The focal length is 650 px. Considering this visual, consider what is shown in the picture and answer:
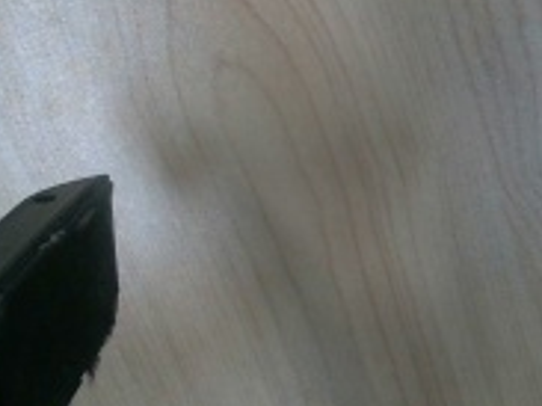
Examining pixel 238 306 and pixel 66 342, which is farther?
pixel 238 306

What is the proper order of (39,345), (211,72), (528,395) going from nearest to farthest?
1. (39,345)
2. (211,72)
3. (528,395)

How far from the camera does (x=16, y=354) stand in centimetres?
7.1

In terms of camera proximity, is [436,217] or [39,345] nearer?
[39,345]

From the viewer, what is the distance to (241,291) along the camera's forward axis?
14.4cm

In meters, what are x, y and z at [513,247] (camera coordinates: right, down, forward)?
(0.055, 0.010, 0.143)

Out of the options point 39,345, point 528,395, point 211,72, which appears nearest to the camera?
point 39,345

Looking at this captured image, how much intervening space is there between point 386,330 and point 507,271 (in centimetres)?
3.1

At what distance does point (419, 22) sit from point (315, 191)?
41mm

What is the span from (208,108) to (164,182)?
1.8cm

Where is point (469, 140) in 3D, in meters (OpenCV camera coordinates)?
(0.043, -0.013, 0.137)

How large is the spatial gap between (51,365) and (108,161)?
63 mm

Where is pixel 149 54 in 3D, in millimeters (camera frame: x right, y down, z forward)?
(-24, -30, 131)

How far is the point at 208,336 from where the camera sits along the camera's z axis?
14.6 cm

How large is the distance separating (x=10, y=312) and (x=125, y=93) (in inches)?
2.83

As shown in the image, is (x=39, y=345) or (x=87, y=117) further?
(x=87, y=117)

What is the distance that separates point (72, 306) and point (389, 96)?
0.08 meters

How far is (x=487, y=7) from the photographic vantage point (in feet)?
0.43

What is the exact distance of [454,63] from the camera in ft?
0.43

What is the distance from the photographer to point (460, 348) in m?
0.15

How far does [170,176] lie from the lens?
13.7 cm

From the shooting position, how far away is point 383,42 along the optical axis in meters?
0.13

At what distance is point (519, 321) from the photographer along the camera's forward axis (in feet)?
0.48
